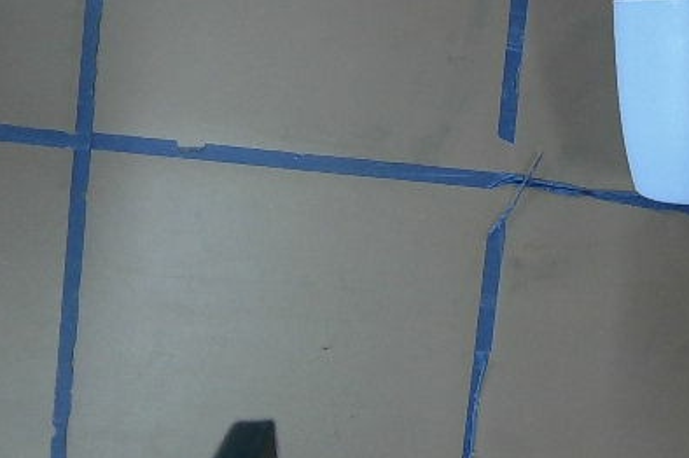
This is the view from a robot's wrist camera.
fingers-to-cup near column 688, row 49 vertical offset, tool frame (centimeters; use signs: + is up): 7.7
L/R offset from the gripper to the cup near column 688, row 49 (centimeters; positive means right): 9.6
the cup near column 688, row 49 forward distance from tips along the gripper's pointing direction (centimeters): 24.9
